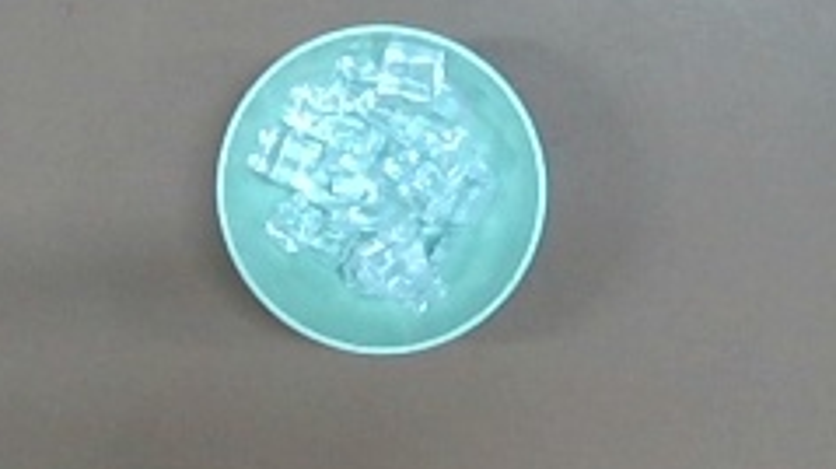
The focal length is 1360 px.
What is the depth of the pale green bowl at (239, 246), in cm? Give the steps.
True span ≈ 13.6 cm
Opposite edges: (381, 26), (381, 355)
Apparent span = 355 - 26 = 329 px
Depth = focal length * true span / apparent span = 1360 * 13.6 / 329 = 56.2 cm
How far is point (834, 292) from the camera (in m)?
0.594
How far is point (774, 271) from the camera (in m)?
0.595
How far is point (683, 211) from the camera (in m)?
0.594
